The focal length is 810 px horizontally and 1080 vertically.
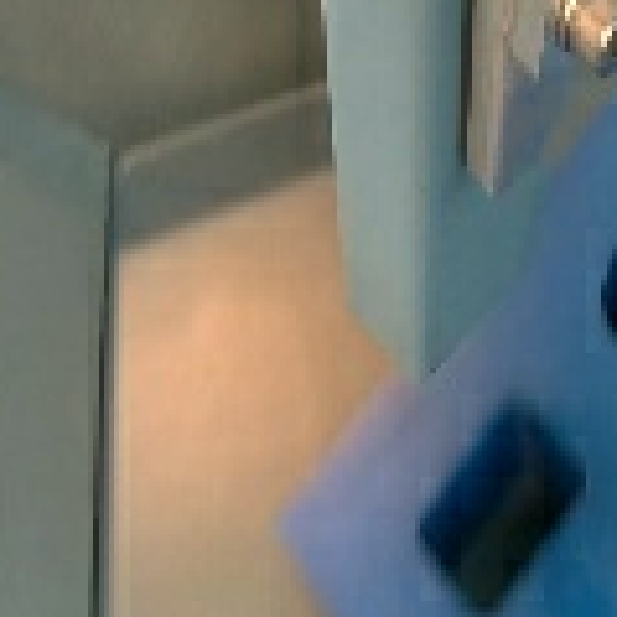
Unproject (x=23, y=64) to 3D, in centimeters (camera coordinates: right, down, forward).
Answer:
(-11.8, -7.7, 34.7)

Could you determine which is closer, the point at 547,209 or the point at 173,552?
the point at 547,209

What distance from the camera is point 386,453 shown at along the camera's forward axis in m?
0.232

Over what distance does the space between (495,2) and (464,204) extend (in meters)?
0.042

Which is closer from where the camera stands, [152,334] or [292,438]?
[292,438]

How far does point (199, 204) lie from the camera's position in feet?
1.147

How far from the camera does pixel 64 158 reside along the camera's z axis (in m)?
0.356

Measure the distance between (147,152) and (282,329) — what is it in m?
0.100

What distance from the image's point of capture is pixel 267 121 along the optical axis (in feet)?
1.163

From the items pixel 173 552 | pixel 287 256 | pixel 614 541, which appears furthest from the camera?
pixel 287 256

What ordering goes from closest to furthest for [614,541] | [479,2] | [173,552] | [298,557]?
[479,2] < [614,541] < [298,557] < [173,552]

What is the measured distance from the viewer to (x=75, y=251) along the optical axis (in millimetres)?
342

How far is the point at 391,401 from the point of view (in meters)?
0.237

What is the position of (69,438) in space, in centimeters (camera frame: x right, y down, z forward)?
(-8.7, 3.5, 31.4)

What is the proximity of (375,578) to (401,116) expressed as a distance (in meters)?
0.119

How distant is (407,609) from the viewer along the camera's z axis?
216 millimetres

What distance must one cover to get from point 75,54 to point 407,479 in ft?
0.677

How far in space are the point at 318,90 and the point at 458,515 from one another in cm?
16.7

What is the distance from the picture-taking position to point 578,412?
0.219 metres

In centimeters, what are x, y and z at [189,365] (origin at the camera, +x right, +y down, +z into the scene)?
(-4.5, 1.6, 32.3)

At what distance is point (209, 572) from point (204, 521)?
0.014 meters

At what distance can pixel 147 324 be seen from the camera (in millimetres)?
335

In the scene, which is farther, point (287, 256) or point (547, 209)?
point (287, 256)
